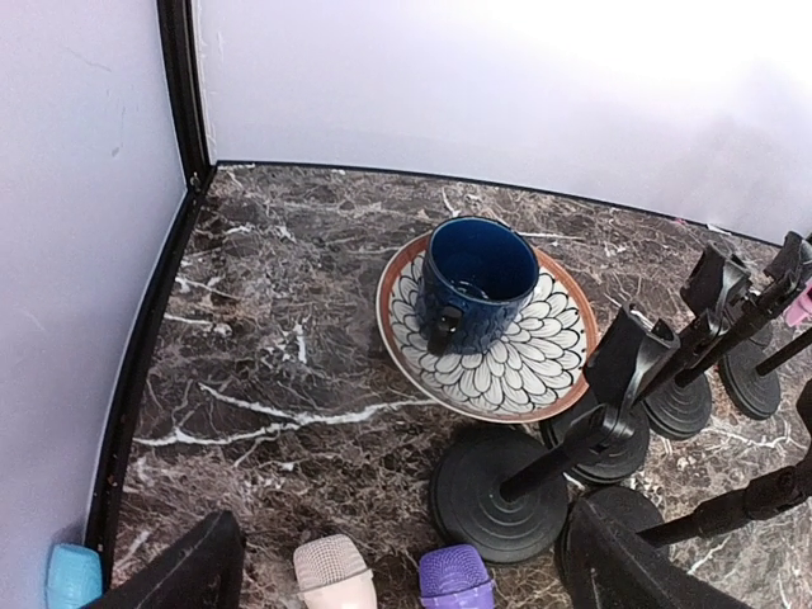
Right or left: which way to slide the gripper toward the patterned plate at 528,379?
right
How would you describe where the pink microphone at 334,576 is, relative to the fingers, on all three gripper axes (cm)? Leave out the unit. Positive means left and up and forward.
+3.9, -14.8, +7.5
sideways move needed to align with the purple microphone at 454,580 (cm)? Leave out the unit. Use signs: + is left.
-3.4
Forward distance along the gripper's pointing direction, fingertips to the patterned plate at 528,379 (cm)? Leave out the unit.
24.5
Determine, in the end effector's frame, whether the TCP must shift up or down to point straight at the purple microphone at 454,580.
down
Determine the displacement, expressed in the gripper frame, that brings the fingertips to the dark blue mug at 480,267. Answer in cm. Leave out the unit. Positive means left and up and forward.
-7.0, -3.4, +29.5
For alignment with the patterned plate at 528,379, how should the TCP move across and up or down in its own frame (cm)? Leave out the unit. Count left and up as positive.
-11.2, -11.9
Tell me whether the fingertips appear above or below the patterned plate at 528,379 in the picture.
below
